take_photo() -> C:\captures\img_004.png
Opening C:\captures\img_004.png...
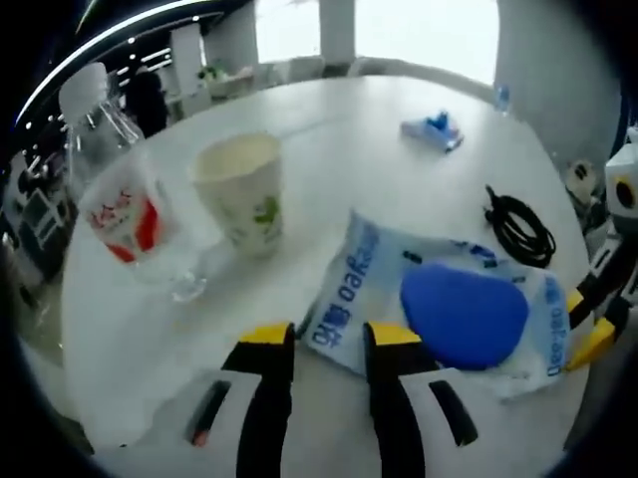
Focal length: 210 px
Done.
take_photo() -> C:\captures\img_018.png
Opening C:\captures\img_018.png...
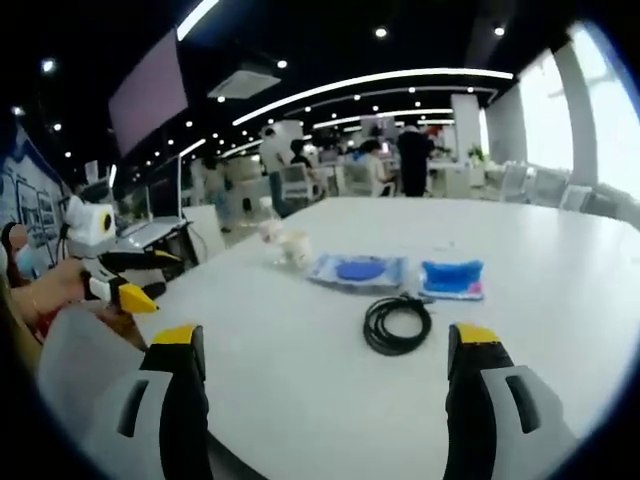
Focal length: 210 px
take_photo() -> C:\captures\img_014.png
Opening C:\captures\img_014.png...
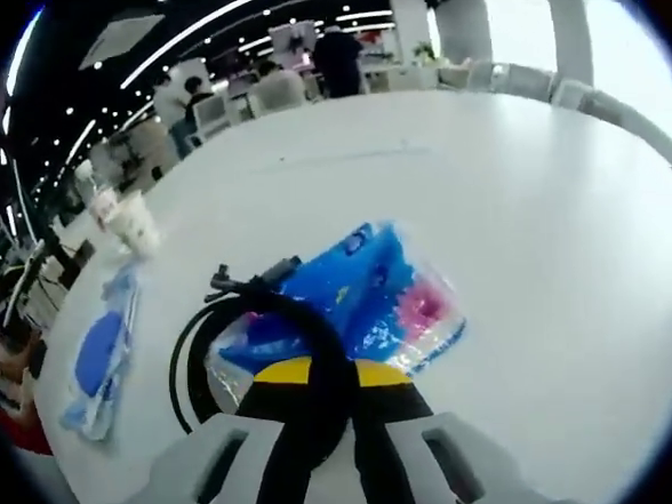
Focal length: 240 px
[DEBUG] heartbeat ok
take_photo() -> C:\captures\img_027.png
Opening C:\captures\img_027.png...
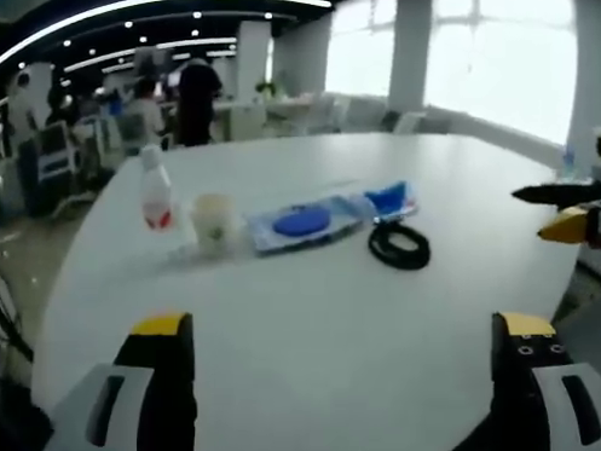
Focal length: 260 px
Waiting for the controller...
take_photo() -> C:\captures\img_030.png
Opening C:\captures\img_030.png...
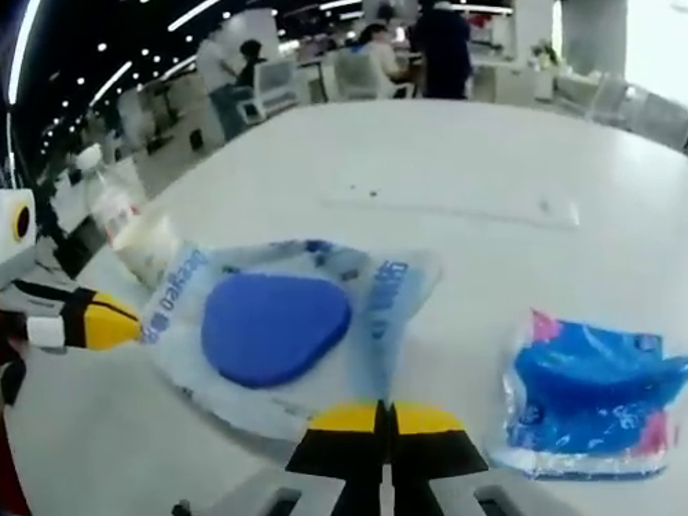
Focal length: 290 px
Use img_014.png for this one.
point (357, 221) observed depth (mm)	213
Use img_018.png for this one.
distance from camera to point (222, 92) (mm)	2575
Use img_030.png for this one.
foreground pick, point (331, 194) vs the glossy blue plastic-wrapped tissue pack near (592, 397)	glossy blue plastic-wrapped tissue pack near (592, 397)
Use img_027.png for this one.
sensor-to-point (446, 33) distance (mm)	1872
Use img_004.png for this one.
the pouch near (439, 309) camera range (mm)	116
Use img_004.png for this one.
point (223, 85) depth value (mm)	2162
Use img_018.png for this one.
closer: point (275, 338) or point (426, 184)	point (275, 338)
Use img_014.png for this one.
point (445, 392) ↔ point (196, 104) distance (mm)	2980
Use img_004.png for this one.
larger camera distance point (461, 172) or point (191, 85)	point (191, 85)
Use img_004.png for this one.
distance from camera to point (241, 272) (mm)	155
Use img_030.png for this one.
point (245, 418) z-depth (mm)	143
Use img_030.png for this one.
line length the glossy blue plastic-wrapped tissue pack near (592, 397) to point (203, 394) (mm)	228
